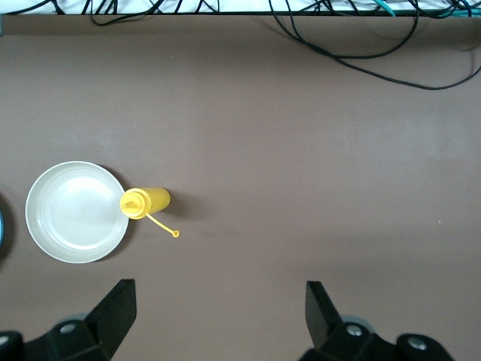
left or right the translucent yellow squeeze bottle ... Left.
the translucent yellow squeeze bottle camera distance ... 43.6 cm.
